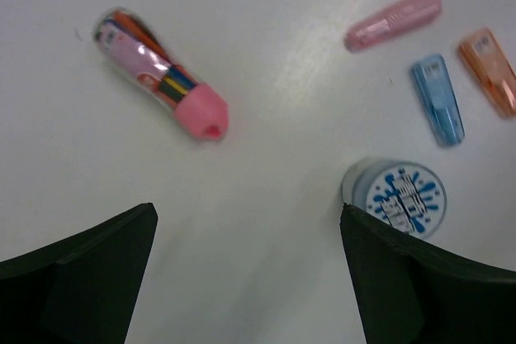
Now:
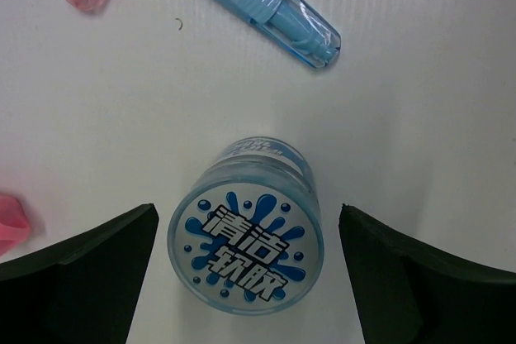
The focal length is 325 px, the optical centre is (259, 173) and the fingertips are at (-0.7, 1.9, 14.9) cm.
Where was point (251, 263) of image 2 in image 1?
[402, 211]
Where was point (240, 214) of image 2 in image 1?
[414, 185]
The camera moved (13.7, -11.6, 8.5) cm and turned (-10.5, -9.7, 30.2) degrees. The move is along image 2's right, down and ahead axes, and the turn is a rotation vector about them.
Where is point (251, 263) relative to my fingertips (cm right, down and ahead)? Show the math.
Same point in image 1: (402, 211)
Lens distortion: small
With the camera's turn undone = (402, 211) rotated by (10.5, 9.7, -30.2) degrees = (458, 53)
Disparity in y = 53 − 263 = -210 px
Pixels from centre = 53 − 173 = -120 px
Depth = (focal length × move down − pixels from centre × move ahead) ÷ disparity = (325 × (-11.6) − (-120) × 8.5) ÷ (-210) = (-3770 − (-1020)) ÷ (-210) = -2750 ÷ (-210) = 13.1 cm
Right of the camera = (x − centre x) × depth ÷ focal length = (251 − 259) × 13.1 ÷ 325 = -0.3 cm
Down from the camera = (y − centre y) × depth ÷ focal length = (263 − 173) × 13.1 ÷ 325 = 3.6 cm
From the fingertips = (right, down, depth) − fingertips = (-0.3, 3.6, 13.1) − (-0.7, 1.9, 14.9) = (0.4, 1.7, -1.8) cm
Is that point where the fingertips would close? maybe
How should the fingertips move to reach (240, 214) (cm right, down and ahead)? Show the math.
Same point in image 1: (414, 185)
Lens distortion: small
With the camera's turn undone = (414, 185) rotated by (10.5, 9.7, -30.2) degrees = (459, 19)
Disparity in x = 459 − 240 = 219 px
Pixels from centre = 459 − 259 = 200 px
Depth = (focal length × move right − pixels from centre × move ahead) ÷ disparity = (325 × 13.7 − 200 × 8.5) ÷ 219 = (4452.5 − 1700) ÷ 219 = 2752.5 ÷ 219 = 12.6 cm
Right of the camera = (x − centre x) × depth ÷ focal length = (240 − 259) × 12.6 ÷ 325 = -0.7 cm
Down from the camera = (y − centre y) × depth ÷ focal length = (214 − 173) × 12.6 ÷ 325 = 1.6 cm
From the fingertips = (right, down, depth) − fingertips = (-0.7, 1.6, 12.6) − (-0.7, 1.9, 14.9) = (0.0, -0.3, -2.3) cm
Is that point where the fingertips would close? no
